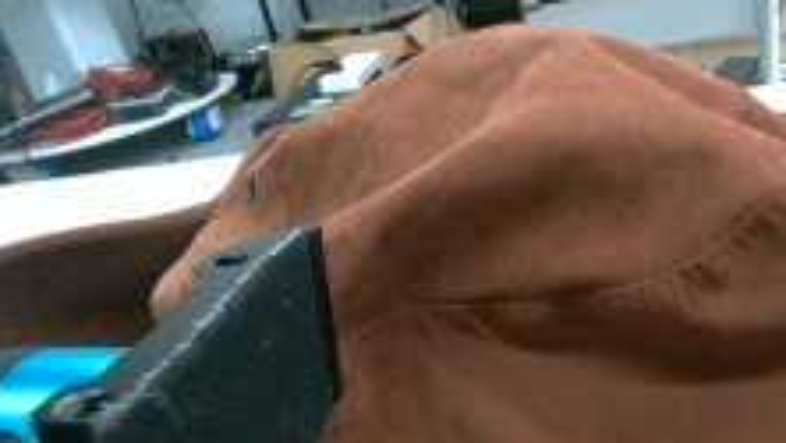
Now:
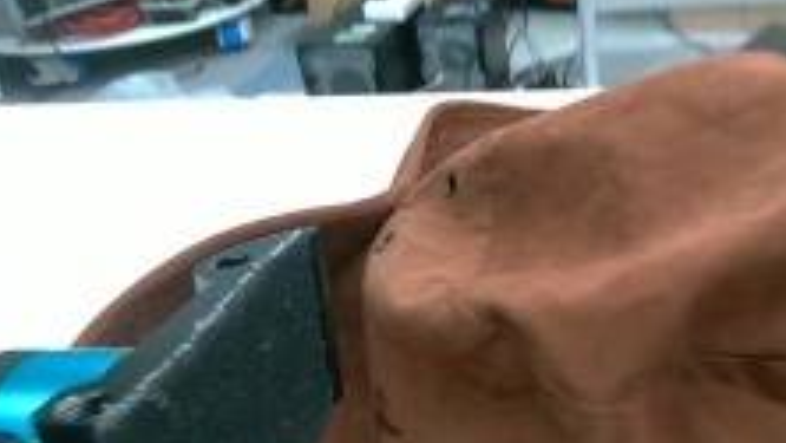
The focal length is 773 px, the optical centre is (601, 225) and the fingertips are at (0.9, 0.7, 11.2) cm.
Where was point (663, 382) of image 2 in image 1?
[393, 336]
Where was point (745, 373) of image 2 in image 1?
[481, 321]
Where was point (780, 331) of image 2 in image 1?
[498, 269]
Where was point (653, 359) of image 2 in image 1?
[365, 309]
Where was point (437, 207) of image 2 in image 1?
[242, 213]
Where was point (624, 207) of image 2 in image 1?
[379, 179]
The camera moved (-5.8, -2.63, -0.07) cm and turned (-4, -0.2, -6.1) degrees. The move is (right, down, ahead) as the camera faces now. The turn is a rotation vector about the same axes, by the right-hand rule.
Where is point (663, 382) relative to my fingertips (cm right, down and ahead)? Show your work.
In image 1: (393, 336)
Lens distortion: small
Without the rotation = (393, 336) rotated by (4, 0.2, 6.1) degrees = (390, 259)
Disparity in x = 390 − 663 = -273 px
Pixels from centre = 390 − 601 = -211 px
Depth = (focal length × move right − pixels from centre × move ahead) / disparity = (773 × (-5.8) − (-211) × (-0.07)) / (-273) = (-4483.4 − 14.77) / (-273) = -4498.17 / (-273) = 16.5 cm
Right of the camera = (x − centre x) × depth / focal length = (663 − 601) × 16.5 / 773 = 1.3 cm
Down from the camera = (y − centre y) × depth / focal length = (382 − 225) × 16.5 / 773 = 3.4 cm
Offset = (right, down, depth) − fingertips = (1.3, 3.4, 16.5) − (0.9, 0.7, 11.2) = (0.4, 2.7, 5.3) cm
Would closing now pinch that exact spot? no
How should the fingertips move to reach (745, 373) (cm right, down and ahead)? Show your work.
In image 1: (481, 321)
Lens distortion: small
Without the rotation = (481, 321) rotated by (4, 0.2, 6.1) degrees = (478, 254)
Disparity in x = 478 − 745 = -267 px
Pixels from centre = 478 − 601 = -123 px
Depth = (focal length × move right − pixels from centre × move ahead) / disparity = (773 × (-5.8) − (-123) × (-0.07)) / (-267) = (-4483.4 − 8.61) / (-267) = -4492.01 / (-267) = 16.8 cm
Right of the camera = (x − centre x) × depth / focal length = (745 − 601) × 16.8 / 773 = 3.1 cm
Down from the camera = (y − centre y) × depth / focal length = (373 − 225) × 16.8 / 773 = 3.2 cm
Offset = (right, down, depth) − fingertips = (3.1, 3.2, 16.8) − (0.9, 0.7, 11.2) = (2.2, 2.5, 5.6) cm
Would closing now pinch that exact spot? no
